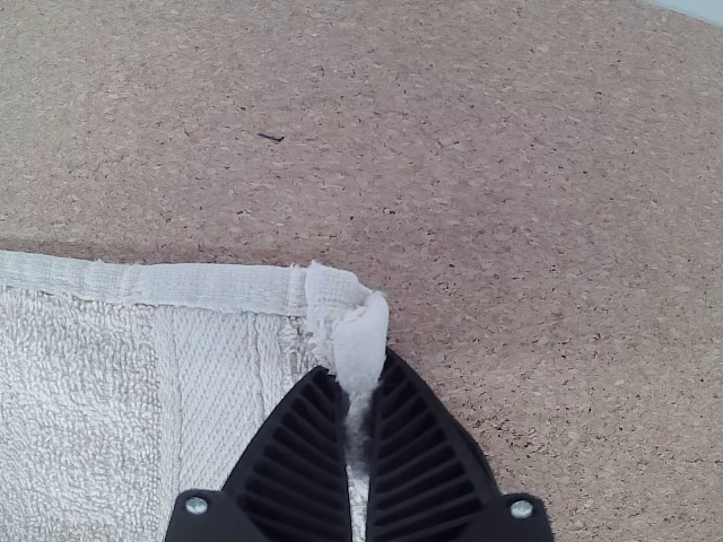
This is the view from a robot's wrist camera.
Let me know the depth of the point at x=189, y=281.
12.5 cm
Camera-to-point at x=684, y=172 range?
12.6 cm
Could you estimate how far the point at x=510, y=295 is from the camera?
12.5 cm
